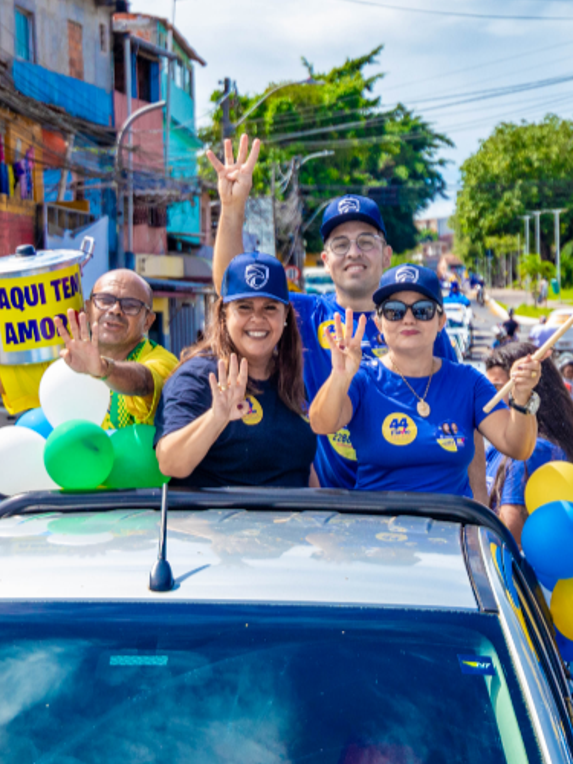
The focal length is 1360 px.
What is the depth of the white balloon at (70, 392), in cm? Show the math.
Edges: (38, 391), (110, 391)
Real size ~ 26.0 cm
Size in the image = 110 - 38 = 72 px
Distance = focal length * real size / size in the image = 1360 * 26.0 / 72 = 491.1 cm
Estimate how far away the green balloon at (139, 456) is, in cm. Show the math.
Edges: (136, 423), (136, 488)
Real size ~ 21.0 cm
Size in the image = 488 - 423 = 65 px
Distance = focal length * real size / size in the image = 1360 * 21.0 / 65 = 439.4 cm
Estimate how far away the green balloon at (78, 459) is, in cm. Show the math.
Edges: (43, 454), (114, 454)
Real size ~ 20.8 cm
Size in the image = 114 - 43 = 71 px
Distance = focal length * real size / size in the image = 1360 * 20.8 / 71 = 398.4 cm
